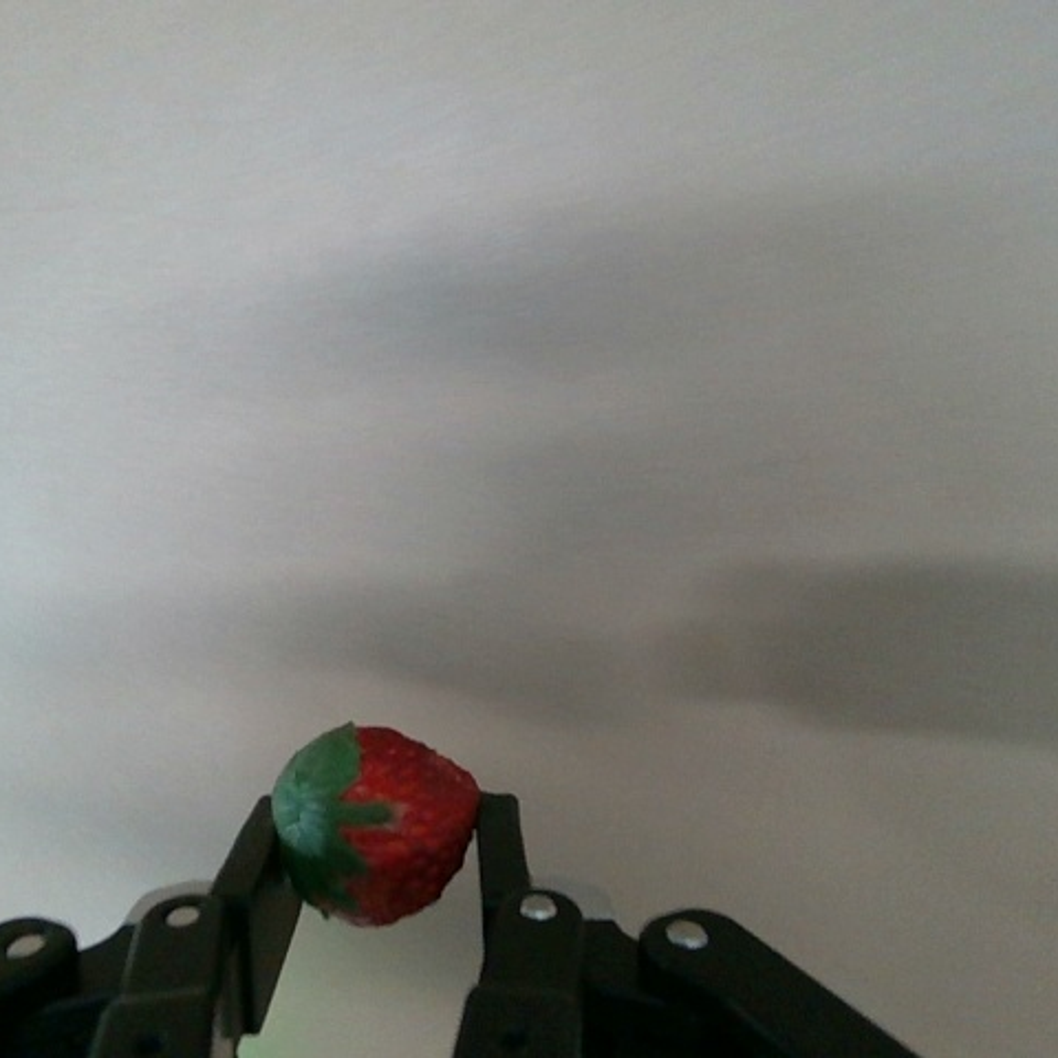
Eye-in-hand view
the red strawberry at [375, 821] breadth:
33 mm
